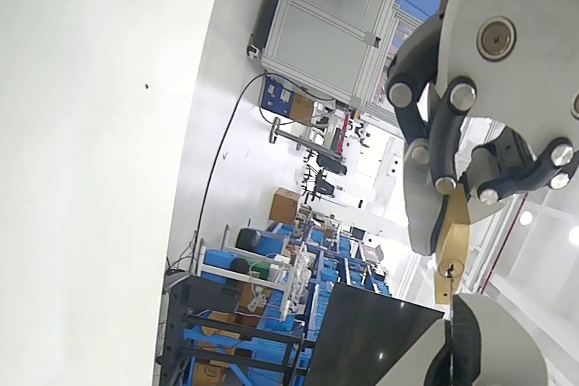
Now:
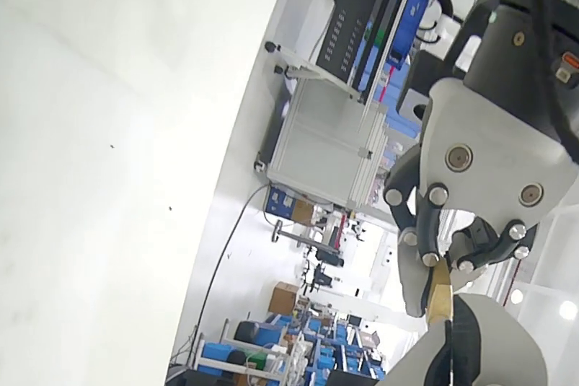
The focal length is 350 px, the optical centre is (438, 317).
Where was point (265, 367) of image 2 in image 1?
[269, 277]
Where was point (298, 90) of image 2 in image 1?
out of view
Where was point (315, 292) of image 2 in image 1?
[317, 201]
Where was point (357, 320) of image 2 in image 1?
[360, 233]
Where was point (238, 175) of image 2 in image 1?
[229, 62]
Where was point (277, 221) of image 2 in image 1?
[275, 118]
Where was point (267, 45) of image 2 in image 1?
out of view
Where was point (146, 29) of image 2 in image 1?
out of view
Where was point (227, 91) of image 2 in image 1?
out of view
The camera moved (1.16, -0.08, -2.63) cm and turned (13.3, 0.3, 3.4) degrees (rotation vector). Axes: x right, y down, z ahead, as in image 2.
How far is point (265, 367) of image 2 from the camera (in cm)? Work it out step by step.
Match in image 1: (269, 277)
Lens distortion: small
With the camera's turn undone = (269, 277) rotated by (-13.3, -0.3, -3.4) degrees = (266, 369)
Shift in y = 369 - 367 = 2 px, too small to triangulate
Estimated depth ≈ 313.5 cm
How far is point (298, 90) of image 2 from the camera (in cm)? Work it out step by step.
Match in image 1: out of view, so can't triangulate
Estimated depth ≈ 274.4 cm
